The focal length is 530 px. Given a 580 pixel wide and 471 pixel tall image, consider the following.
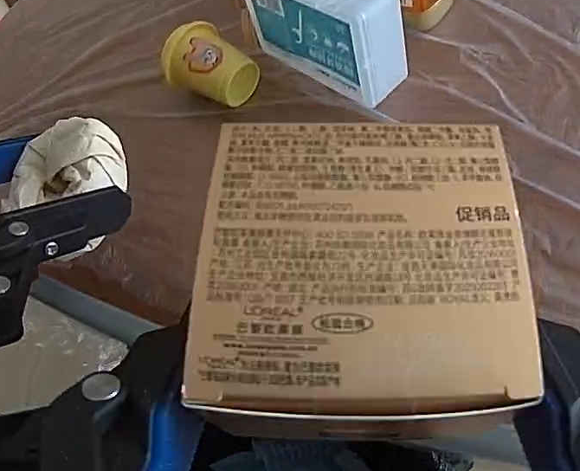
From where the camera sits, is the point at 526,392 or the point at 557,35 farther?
the point at 557,35

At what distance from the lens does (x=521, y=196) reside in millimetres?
190

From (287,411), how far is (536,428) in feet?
0.131

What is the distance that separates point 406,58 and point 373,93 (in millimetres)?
24

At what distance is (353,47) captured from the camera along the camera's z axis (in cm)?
20.3

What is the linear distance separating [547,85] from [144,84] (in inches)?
8.29

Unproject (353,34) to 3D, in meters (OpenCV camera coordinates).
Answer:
(0.024, -0.078, 0.196)

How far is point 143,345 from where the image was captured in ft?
0.311

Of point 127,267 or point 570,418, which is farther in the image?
point 127,267

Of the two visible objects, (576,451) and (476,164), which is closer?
(576,451)

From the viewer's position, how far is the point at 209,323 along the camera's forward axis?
0.086 m

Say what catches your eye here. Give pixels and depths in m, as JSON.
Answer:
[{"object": "gold cardboard box", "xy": [364, 264], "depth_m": 0.088}]

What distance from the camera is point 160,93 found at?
0.901 ft

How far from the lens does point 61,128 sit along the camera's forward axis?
0.197 metres

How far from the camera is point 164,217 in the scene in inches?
9.15

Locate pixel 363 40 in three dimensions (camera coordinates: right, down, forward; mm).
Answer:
(28, -75, 196)

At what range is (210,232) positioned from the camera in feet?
0.305

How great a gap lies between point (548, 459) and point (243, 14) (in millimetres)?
281
